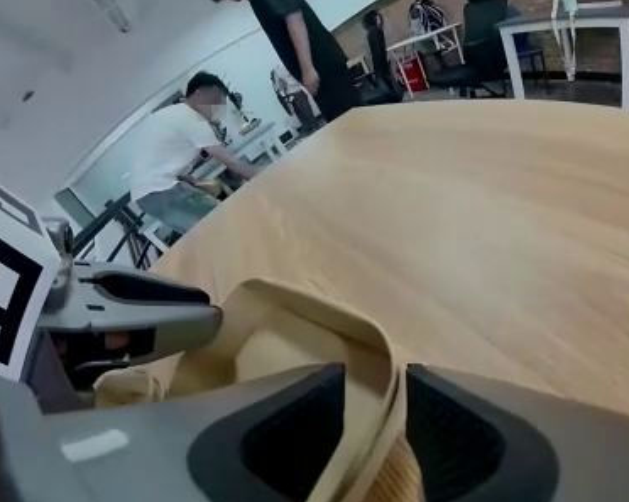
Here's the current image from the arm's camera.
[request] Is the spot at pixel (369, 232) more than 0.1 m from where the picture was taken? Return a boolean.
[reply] True
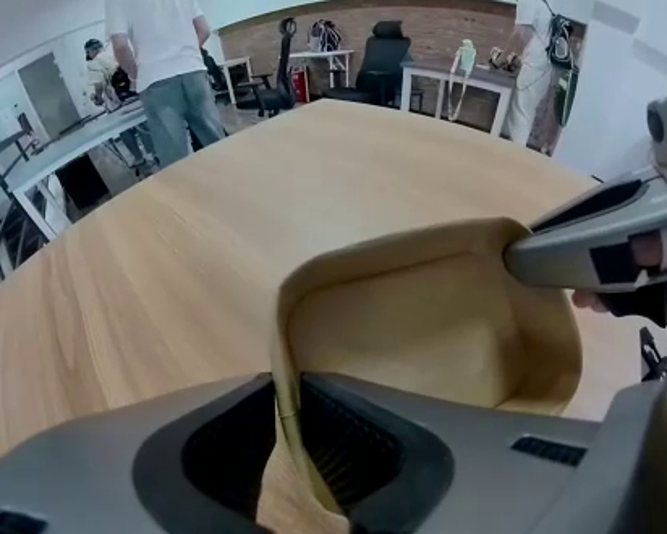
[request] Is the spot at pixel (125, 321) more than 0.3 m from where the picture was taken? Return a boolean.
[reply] False
